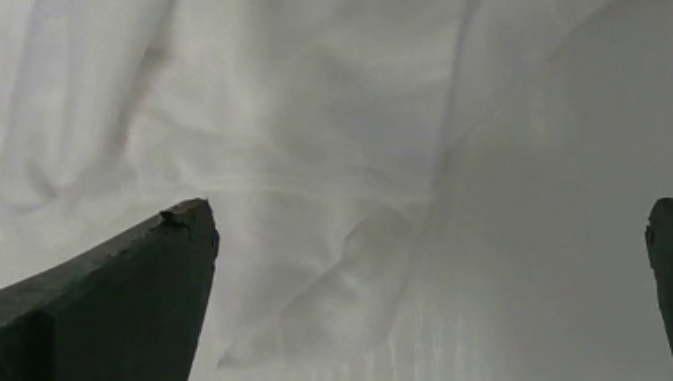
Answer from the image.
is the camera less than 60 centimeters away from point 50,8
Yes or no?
yes
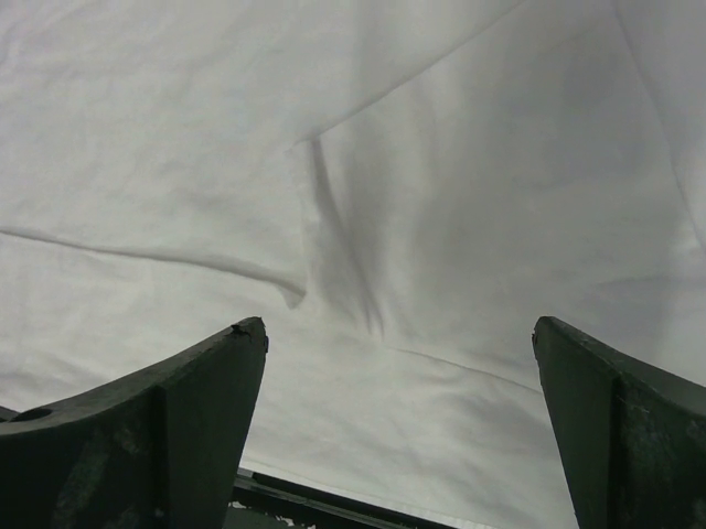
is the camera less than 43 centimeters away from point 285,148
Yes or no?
yes
